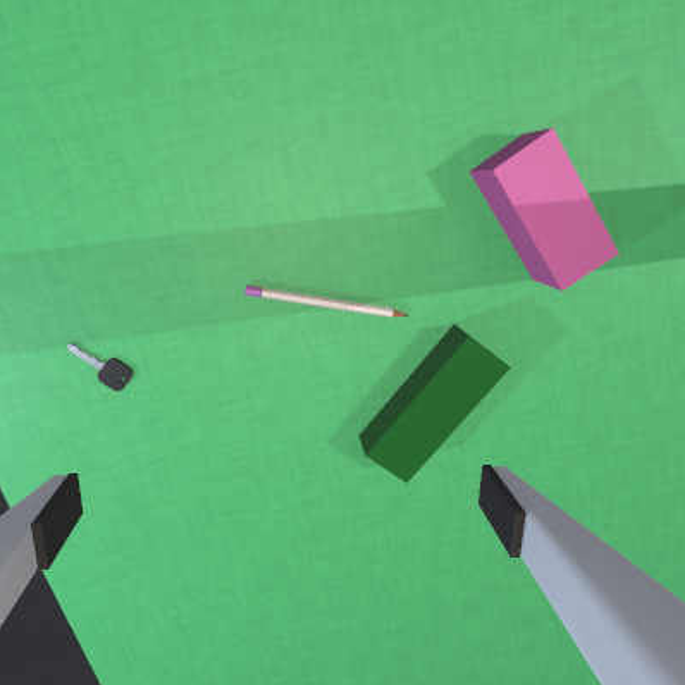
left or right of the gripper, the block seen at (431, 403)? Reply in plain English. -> Right for the block seen at (431, 403).
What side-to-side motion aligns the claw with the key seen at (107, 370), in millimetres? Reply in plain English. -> Maybe 134 mm to the left.
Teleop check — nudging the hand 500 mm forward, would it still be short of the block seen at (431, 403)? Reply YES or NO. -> NO
